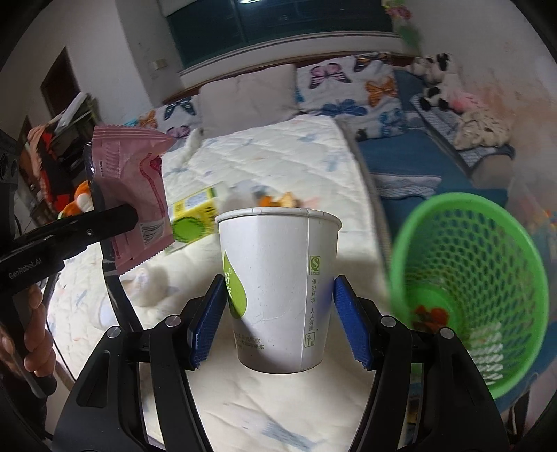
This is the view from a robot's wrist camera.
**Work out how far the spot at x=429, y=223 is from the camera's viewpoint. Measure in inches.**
That's 9 in.

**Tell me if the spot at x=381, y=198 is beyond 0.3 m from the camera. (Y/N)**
Y.

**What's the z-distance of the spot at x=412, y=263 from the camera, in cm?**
31 cm, roughly.

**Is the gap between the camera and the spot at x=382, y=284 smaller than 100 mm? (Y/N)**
N.

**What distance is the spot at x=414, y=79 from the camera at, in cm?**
Depth: 85 cm.

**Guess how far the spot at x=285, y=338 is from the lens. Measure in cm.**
Estimated at 9 cm.

